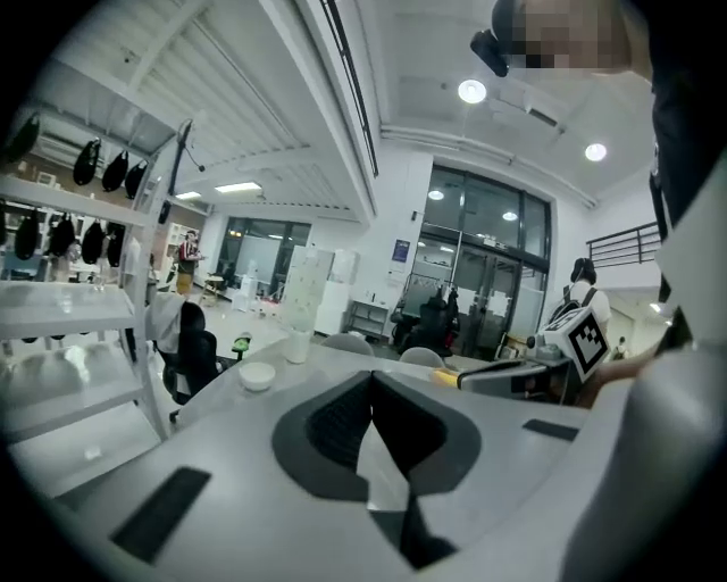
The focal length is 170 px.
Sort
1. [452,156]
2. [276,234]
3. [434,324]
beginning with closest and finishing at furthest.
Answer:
[434,324] → [452,156] → [276,234]

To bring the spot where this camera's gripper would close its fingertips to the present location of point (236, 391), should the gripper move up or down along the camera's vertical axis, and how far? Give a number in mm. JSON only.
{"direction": "down", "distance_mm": 236}

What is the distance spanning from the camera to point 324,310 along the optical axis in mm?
3333

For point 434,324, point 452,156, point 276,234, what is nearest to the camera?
point 434,324

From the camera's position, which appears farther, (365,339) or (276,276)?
(276,276)

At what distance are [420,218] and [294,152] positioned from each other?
2.80 metres

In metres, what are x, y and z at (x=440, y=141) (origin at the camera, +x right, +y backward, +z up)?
(1.661, -3.110, 3.456)

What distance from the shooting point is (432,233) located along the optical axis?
3784mm

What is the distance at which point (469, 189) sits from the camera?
12.132ft

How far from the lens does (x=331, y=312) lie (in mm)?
3316

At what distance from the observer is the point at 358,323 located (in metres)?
3.61

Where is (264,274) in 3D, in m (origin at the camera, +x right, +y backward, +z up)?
(-2.779, -4.141, 0.390)

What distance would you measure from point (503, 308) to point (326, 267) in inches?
165.47

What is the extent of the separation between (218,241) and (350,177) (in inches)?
187.44

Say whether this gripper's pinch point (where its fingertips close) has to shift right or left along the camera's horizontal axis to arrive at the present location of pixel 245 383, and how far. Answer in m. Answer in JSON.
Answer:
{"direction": "left", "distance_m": 0.352}

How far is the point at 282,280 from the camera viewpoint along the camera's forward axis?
414.0 cm

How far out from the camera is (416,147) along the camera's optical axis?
3539mm

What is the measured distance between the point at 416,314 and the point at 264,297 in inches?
149.69

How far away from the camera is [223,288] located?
154.94 inches

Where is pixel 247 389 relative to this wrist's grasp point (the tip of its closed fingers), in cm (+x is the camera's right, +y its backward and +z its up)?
(-36.2, -28.6, -23.8)

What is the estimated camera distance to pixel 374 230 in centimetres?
373.6

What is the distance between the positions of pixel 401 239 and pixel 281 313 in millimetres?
3106

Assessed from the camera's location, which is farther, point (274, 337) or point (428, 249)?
point (428, 249)

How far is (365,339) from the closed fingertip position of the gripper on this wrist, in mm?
3488

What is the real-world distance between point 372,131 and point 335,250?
272.1 cm

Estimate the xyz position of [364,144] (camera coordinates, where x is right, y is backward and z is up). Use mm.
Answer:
(-64, -1850, 1879)

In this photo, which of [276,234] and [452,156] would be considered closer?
[452,156]
